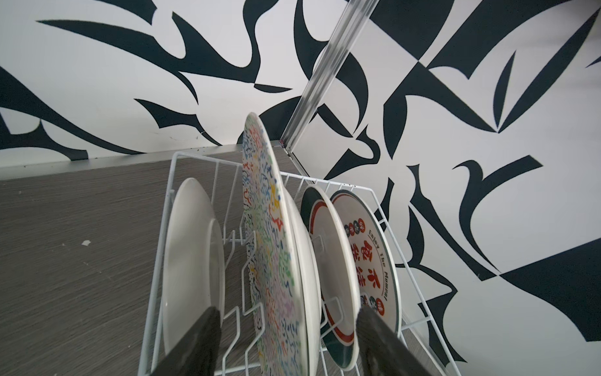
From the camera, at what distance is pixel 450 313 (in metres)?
0.42

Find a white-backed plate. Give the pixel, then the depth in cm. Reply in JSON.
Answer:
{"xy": [191, 258], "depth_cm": 15.8}

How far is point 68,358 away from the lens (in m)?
0.19

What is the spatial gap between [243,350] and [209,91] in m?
0.37

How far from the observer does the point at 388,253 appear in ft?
0.72

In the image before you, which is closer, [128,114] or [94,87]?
[94,87]

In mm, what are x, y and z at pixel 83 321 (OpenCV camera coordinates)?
(-224, 128, 213)

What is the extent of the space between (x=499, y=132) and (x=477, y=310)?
0.28m

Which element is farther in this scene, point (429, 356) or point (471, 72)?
point (429, 356)

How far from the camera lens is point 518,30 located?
304 mm

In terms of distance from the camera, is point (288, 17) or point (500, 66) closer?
point (500, 66)

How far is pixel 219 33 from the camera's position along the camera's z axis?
1.061 feet

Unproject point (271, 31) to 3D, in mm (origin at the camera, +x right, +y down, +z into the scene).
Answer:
(-50, -245, 369)

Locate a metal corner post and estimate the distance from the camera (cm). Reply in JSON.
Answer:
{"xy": [317, 85], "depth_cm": 49.8}

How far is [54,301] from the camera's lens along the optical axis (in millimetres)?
210

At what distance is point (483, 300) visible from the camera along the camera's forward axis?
385mm

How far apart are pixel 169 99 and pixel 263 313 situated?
1.103 feet

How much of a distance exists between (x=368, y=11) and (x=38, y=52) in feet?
1.57

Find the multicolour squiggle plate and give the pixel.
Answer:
(269,258)

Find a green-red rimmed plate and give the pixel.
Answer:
(330, 264)

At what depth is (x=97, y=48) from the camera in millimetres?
252
